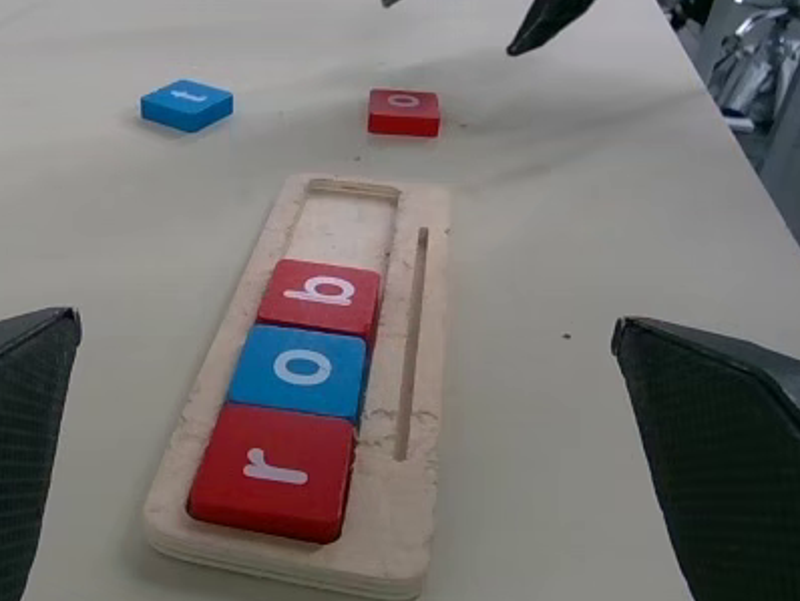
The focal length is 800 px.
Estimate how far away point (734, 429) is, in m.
0.078
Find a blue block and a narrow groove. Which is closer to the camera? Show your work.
Blue block: at (308, 372), depth: about 20.5 cm
Narrow groove: at (421, 256), depth: about 27.1 cm
Compare the depths: 20.5 < 27.1
Closer: blue block
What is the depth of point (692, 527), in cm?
8.5
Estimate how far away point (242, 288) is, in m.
0.247
